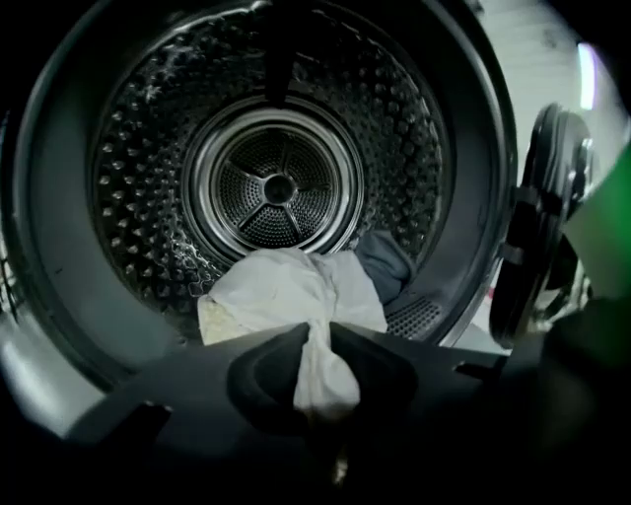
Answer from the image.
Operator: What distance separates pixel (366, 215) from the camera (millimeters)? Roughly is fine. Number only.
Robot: 496
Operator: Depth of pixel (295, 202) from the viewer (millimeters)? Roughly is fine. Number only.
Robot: 486
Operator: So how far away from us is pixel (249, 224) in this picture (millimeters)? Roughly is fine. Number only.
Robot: 471
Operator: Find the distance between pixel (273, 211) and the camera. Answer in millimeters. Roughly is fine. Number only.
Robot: 479
